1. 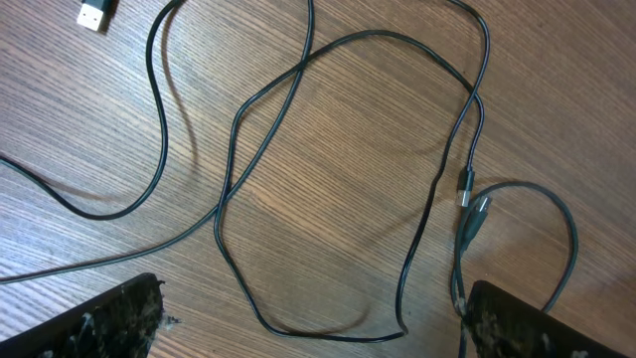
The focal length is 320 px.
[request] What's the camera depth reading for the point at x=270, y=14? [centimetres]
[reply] about 22.6 centimeters
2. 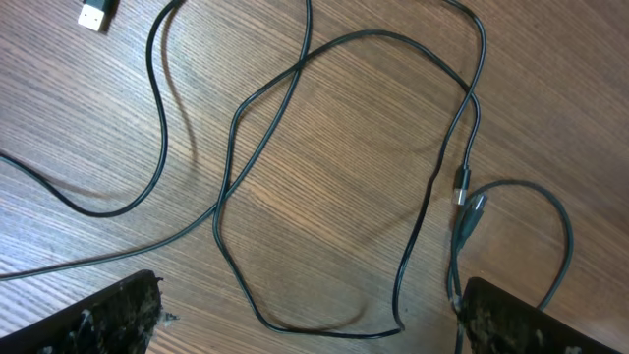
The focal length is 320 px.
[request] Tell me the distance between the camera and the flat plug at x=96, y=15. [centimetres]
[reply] about 20.5 centimeters
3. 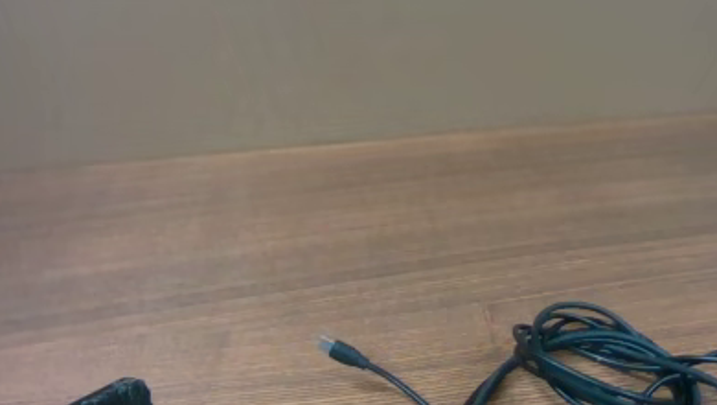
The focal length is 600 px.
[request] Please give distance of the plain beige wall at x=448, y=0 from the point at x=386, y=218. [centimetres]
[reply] about 22.6 centimeters
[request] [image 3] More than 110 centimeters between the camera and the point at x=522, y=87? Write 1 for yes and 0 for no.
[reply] 0
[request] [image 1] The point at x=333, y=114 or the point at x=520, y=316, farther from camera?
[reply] the point at x=333, y=114
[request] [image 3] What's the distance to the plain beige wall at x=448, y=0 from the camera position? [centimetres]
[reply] about 56.2 centimeters
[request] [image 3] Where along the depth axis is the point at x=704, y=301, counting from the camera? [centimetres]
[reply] about 35.3 centimeters
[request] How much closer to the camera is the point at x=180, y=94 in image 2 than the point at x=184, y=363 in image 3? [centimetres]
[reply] 14.5 centimeters
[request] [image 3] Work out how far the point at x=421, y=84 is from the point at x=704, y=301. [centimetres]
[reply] about 34.7 centimeters
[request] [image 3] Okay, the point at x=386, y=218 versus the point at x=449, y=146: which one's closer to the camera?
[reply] the point at x=386, y=218
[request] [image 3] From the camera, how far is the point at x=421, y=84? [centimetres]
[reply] about 60.3 centimeters
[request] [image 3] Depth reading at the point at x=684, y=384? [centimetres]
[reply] about 28.1 centimeters
